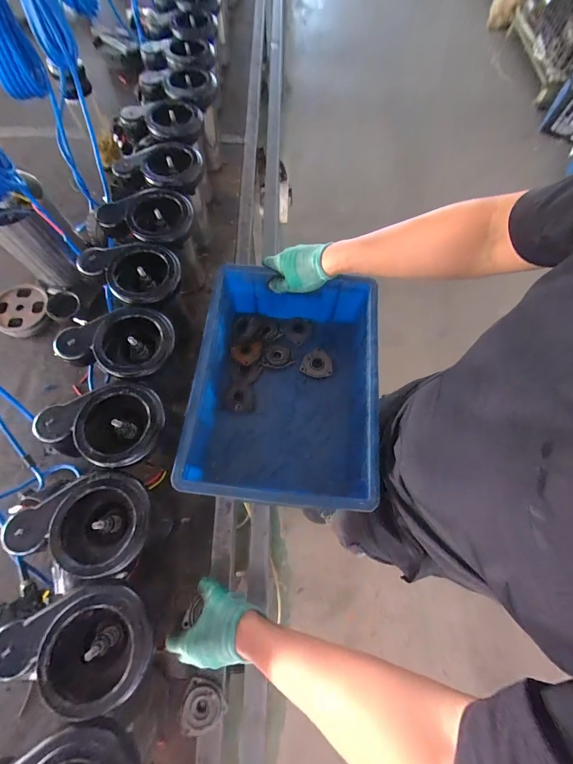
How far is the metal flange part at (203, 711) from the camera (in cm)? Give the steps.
Edge pixels: (195, 676), (195, 738)
True size ~ 9.2 cm
Size in the image = 738 - 676 = 62 px
Focal length ~ 310 px
Distance = focal length * true size / size in the image = 310 * 9.2 / 62 = 46.0 cm
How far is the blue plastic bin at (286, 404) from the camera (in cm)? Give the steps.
Edge pixels: (262, 267), (262, 503)
True size ~ 42.7 cm
Size in the image = 503 - 267 = 236 px
Distance = focal length * true size / size in the image = 310 * 42.7 / 236 = 56.1 cm
